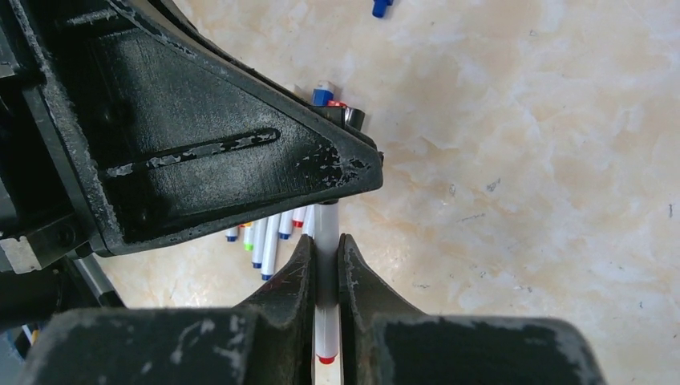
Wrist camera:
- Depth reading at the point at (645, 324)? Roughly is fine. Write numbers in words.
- Nineteen centimetres
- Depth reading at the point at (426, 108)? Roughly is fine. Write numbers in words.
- Twenty-four centimetres
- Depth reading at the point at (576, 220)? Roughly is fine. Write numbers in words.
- Twenty centimetres
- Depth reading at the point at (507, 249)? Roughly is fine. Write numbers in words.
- Twenty-two centimetres
